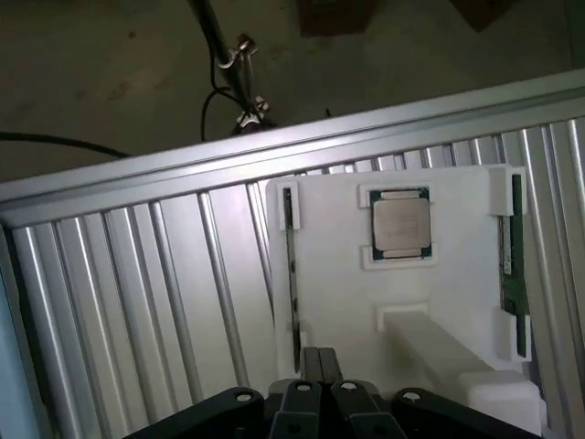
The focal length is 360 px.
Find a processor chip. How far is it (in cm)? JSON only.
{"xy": [400, 212], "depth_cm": 26.9}
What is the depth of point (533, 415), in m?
0.142
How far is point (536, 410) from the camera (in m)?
0.143
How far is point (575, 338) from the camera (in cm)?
29.6
